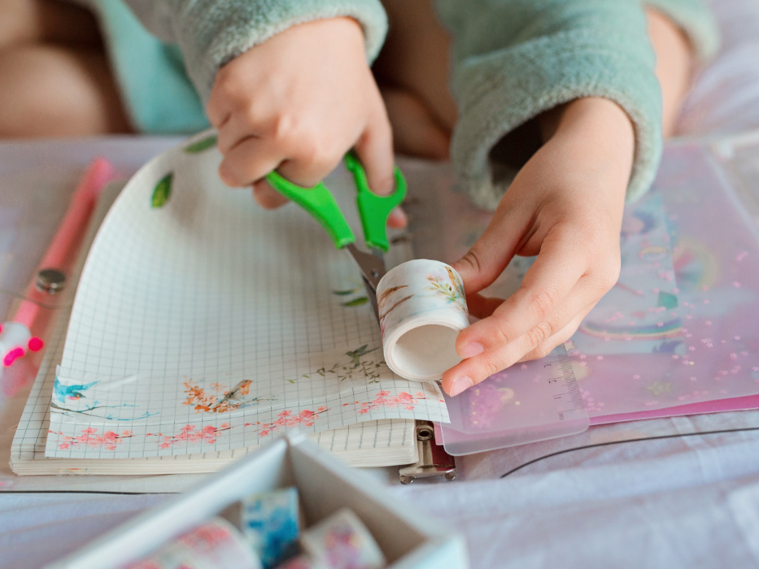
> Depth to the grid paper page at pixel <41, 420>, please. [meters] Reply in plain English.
The depth is 0.339 m.
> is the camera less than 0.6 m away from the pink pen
yep
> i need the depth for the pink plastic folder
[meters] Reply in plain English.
Its depth is about 0.362 m.
